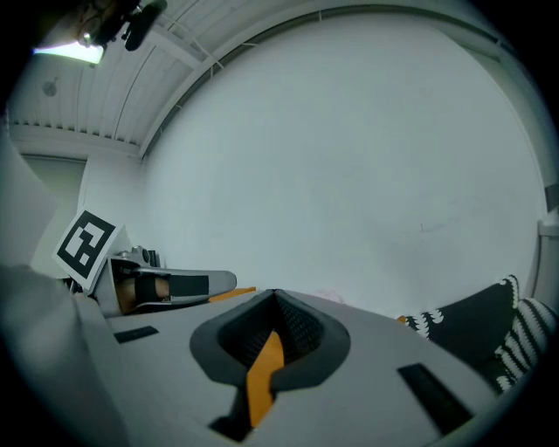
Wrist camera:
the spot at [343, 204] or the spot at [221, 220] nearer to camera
The spot at [343, 204]

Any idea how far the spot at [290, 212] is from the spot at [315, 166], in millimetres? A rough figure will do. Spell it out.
One hundred ninety-four millimetres

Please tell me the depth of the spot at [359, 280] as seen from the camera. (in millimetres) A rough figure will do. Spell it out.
Three hundred seventy-three millimetres

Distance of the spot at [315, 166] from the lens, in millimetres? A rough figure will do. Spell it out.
Four hundred forty-five millimetres

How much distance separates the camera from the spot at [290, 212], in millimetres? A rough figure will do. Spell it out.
Four hundred eighty-seven millimetres

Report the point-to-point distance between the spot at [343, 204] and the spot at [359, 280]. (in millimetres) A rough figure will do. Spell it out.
Two hundred fifty-six millimetres

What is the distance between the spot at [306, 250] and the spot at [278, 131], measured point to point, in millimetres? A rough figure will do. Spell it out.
Five hundred seventeen millimetres

